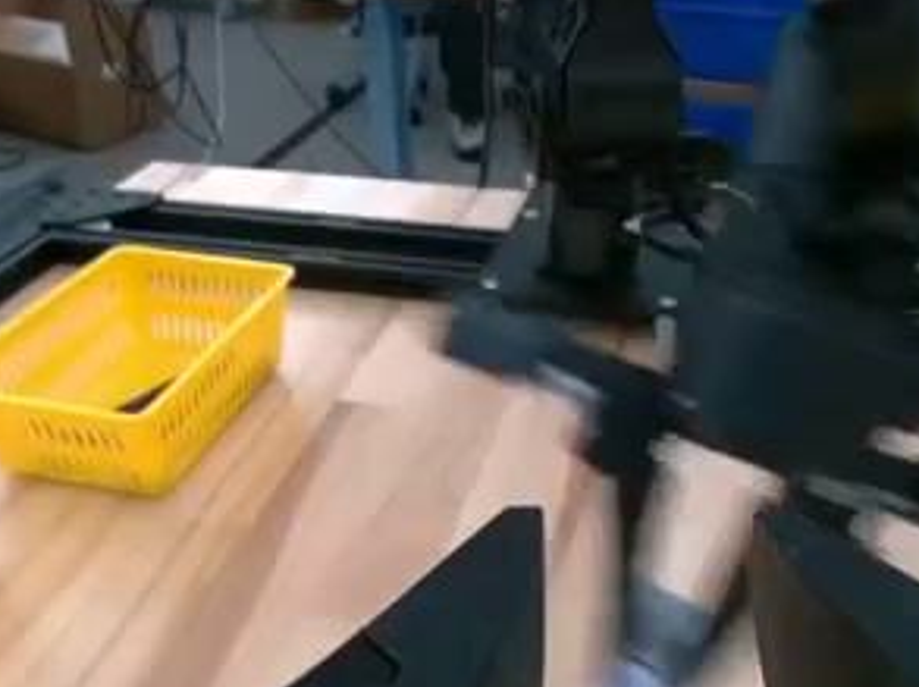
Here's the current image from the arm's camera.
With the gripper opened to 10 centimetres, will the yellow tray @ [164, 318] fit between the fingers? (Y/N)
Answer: N
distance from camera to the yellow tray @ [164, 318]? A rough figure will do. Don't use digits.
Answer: fifty-nine centimetres
